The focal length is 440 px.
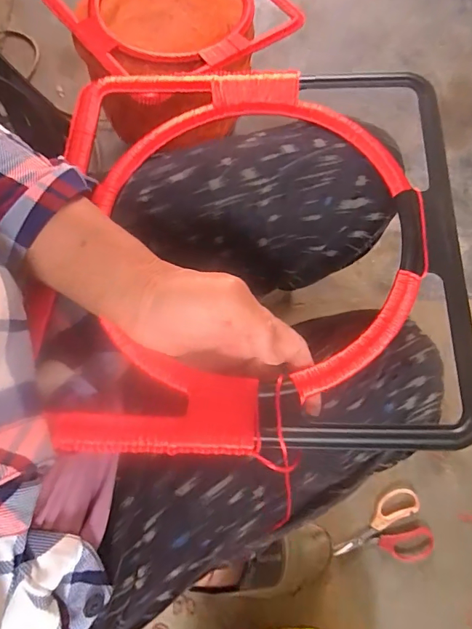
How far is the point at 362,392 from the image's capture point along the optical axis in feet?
1.216

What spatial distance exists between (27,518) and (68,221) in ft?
0.577

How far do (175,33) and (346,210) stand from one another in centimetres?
52.6

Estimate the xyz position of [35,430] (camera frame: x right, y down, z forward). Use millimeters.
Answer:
(-108, 61, 256)

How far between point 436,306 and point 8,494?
704mm

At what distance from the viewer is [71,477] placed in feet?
0.969

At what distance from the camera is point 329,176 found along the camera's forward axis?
359 millimetres

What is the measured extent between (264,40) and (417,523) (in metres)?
0.774

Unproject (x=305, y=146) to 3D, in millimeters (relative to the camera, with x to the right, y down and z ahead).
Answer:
(61, -147, 361)

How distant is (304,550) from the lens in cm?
65.6

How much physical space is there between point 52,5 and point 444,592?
3.543ft

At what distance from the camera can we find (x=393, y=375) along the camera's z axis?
14.96 inches

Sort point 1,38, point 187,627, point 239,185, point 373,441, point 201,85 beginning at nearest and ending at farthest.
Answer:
1. point 373,441
2. point 239,185
3. point 201,85
4. point 187,627
5. point 1,38

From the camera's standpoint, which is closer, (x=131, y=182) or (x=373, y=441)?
(x=373, y=441)

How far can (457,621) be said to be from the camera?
2.129 ft

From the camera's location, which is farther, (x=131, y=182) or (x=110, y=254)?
(x=131, y=182)

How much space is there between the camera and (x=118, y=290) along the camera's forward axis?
29.3 centimetres

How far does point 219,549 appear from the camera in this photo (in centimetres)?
34.3

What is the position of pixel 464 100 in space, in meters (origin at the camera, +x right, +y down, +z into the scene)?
(0.543, -0.510, 0.952)

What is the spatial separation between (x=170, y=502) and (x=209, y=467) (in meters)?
0.034

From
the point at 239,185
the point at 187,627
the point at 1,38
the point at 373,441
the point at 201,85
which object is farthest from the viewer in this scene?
the point at 1,38

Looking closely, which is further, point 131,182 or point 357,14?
point 357,14

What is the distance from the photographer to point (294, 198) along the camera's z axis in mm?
363
